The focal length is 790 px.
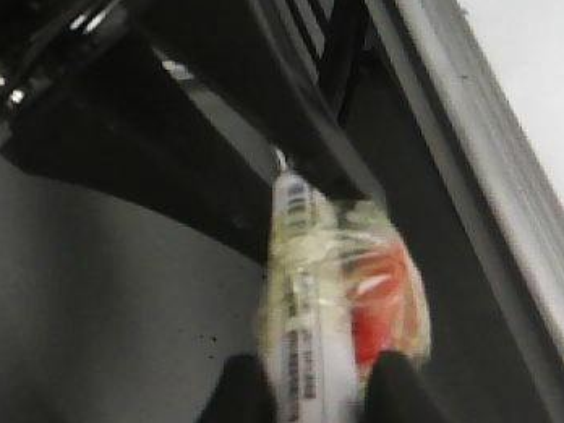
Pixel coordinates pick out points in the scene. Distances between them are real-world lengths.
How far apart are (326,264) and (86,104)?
0.057 metres

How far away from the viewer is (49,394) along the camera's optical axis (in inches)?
42.45

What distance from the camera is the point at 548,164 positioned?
0.243m

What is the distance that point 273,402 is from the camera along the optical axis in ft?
0.330

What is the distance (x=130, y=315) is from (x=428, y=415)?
1.075 meters

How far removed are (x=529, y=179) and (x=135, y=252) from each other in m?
0.987

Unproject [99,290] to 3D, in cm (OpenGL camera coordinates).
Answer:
(-26.0, -11.3, -115.5)

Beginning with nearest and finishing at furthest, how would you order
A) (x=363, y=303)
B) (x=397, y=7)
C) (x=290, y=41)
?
(x=363, y=303) < (x=290, y=41) < (x=397, y=7)

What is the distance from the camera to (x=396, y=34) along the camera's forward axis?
30.0 centimetres

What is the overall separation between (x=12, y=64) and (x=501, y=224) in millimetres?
155

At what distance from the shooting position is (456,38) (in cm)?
27.3

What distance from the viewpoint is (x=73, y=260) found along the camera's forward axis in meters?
1.179

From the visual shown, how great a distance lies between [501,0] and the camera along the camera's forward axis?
0.870 feet

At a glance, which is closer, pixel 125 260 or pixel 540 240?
pixel 540 240

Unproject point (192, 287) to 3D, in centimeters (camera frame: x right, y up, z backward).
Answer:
(-12.9, -11.0, -115.5)

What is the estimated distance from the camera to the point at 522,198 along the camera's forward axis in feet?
0.799

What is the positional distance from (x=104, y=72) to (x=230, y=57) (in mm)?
25

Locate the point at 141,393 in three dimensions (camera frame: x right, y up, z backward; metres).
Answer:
(-0.186, -0.242, -1.079)

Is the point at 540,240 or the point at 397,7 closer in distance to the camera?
the point at 540,240

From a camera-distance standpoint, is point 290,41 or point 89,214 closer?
point 290,41

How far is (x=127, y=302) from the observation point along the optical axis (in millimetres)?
1146

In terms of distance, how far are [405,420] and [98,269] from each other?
1117 millimetres

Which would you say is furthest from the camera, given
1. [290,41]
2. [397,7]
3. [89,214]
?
[89,214]
